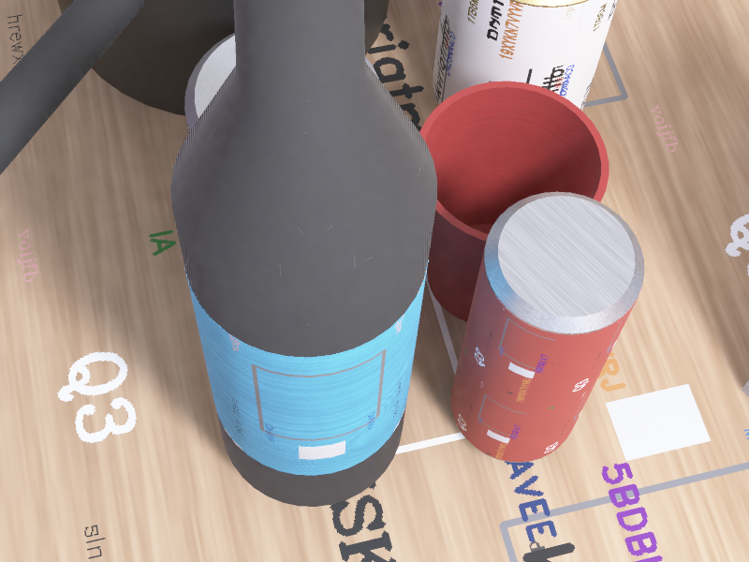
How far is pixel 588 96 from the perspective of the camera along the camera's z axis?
600mm

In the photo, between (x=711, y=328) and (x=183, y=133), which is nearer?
(x=711, y=328)

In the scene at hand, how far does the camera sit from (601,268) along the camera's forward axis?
40.5 centimetres

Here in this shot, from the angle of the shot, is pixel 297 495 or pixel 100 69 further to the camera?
pixel 100 69

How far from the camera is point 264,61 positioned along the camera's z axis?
0.929 feet

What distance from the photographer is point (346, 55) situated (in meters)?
0.286

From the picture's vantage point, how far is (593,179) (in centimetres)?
48.1

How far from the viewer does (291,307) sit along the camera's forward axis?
1.116 ft

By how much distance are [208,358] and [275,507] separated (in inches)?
4.19

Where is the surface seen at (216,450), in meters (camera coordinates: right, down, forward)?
(-0.065, 0.070, 0.513)

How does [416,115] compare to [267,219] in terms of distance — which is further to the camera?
[416,115]

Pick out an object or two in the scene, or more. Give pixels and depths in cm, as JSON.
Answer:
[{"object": "can", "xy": [543, 322], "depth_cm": 39.8}]

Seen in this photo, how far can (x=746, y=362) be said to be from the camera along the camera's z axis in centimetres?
53.9

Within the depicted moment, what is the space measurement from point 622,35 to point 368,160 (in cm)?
33.8

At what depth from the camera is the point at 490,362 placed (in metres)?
0.442

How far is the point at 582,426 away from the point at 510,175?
110 mm

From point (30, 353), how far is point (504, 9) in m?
0.244

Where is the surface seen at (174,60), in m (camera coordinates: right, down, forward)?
(-0.088, -0.097, 0.548)
